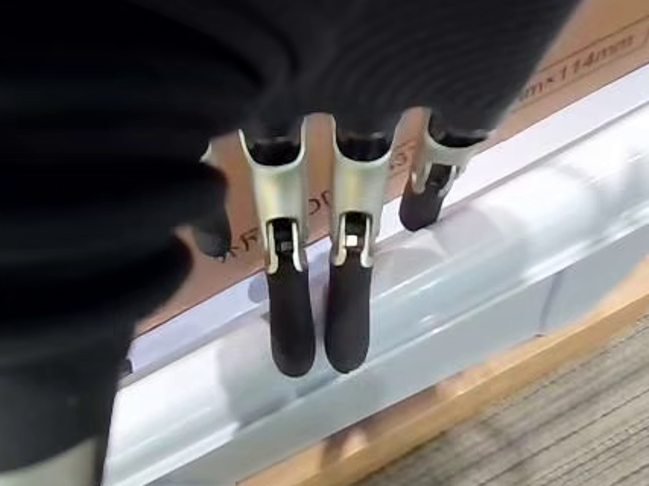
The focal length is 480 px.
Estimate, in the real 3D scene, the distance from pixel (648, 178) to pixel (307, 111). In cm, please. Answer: 13.7cm
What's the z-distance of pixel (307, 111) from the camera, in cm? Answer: 9.0cm
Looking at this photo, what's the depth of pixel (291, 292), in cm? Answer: 13.9cm
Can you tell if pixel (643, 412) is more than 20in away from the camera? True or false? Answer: true
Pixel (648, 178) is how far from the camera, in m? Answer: 0.172m
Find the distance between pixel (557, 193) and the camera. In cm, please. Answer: 17.1cm
